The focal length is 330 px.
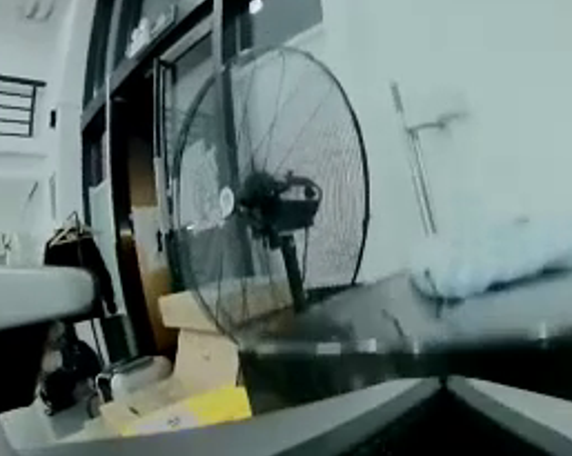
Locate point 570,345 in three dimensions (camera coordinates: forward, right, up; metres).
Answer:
(0.092, 0.103, -0.049)

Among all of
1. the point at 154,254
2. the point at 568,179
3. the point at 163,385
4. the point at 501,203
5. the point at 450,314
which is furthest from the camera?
the point at 154,254

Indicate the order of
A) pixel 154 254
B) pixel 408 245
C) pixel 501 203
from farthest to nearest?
pixel 154 254 → pixel 408 245 → pixel 501 203

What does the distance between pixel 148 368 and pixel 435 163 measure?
1419mm

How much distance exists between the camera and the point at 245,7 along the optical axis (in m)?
1.98

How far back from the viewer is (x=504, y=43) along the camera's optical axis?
2.265ft

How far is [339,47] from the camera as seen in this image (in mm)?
1063

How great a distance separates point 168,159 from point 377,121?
1756 mm

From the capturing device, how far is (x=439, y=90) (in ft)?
2.73

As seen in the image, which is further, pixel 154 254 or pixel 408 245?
pixel 154 254

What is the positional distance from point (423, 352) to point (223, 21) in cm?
221.6

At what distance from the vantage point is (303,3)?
165.7cm

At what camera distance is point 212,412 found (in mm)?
863

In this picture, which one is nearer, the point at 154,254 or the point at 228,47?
the point at 228,47

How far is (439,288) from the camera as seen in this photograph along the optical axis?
0.714 ft

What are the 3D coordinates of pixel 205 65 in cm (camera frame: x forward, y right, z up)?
(211.9, -54.5, 97.3)

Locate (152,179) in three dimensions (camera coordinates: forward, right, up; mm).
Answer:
(2976, -1110, 386)

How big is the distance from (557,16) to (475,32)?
234 mm

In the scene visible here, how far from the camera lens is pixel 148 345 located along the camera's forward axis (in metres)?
2.97

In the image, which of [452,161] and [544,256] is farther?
[452,161]

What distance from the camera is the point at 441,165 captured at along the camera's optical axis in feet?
2.77

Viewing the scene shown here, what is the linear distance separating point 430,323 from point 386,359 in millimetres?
33

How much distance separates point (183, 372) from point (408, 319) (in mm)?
1453
